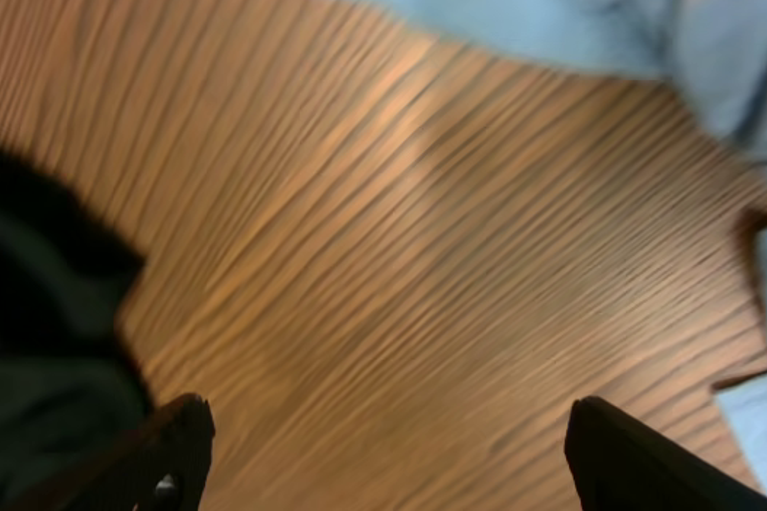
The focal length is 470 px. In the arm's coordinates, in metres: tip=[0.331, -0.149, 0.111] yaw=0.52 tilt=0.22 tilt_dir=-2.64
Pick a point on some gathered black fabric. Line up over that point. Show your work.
Gathered black fabric: at (35, 387)
Spot straight below the gripper: (452, 215)
Gap right in the image ≈ -0.244 m
Gap up in the image ≈ -0.125 m
Image right, in the arm's axes = (cos(yaw), sin(yaw)) = (cos(0.52), sin(0.52)) = (0.868, 0.497)
Image up, in the arm's axes = (-sin(yaw), cos(yaw)) = (-0.497, 0.868)
Move = gap right · image right + gap up · image up = -0.244 · (0.868, 0.497) + (-0.125) · (-0.497, 0.868) = (-0.150, -0.230) m
New position = tip + move = (0.331, -0.149) + (-0.150, -0.230) = (0.181, -0.379) m
Distance to move = √((-0.150)² + (-0.230)²) = 0.275 m
Already lined up (within 0.02 m)? 0.275 ≥ 0.02, so no
